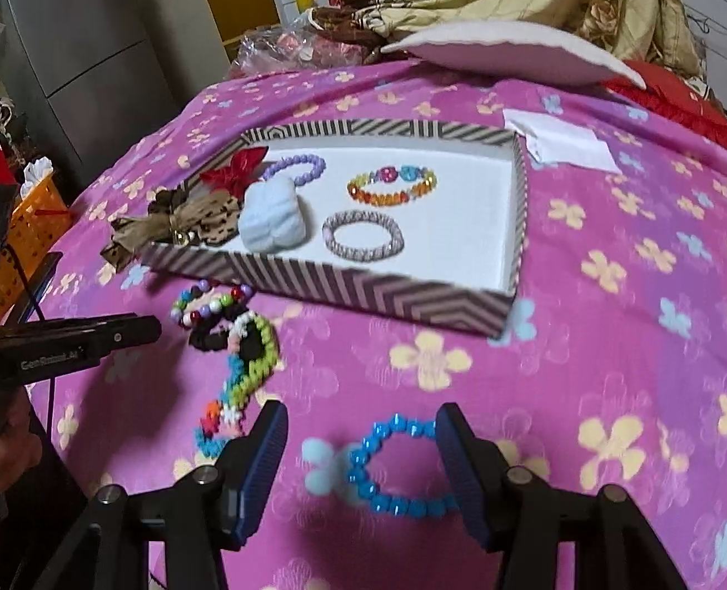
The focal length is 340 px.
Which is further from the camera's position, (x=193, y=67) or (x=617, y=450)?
(x=193, y=67)

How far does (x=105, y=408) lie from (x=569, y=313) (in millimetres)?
353

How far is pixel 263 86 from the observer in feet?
2.335

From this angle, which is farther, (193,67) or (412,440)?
(193,67)

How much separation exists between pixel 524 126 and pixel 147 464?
0.486 metres

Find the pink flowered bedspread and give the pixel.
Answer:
(652, 303)

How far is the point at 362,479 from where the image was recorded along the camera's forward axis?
0.500 ft

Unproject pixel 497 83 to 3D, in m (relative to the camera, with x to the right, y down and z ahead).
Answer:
(0.222, -0.357, 0.456)

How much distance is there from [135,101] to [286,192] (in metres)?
1.415

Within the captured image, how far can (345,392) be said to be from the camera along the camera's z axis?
188mm

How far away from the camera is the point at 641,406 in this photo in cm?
14.4

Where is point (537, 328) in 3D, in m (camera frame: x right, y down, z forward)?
(0.109, 0.019, 0.192)

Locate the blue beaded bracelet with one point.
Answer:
(396, 469)

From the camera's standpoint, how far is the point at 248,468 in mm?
78

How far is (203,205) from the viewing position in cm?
27.4

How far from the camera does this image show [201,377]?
210mm

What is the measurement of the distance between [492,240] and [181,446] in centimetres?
26.1

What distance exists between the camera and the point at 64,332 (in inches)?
4.65

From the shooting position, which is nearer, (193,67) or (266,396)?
(266,396)
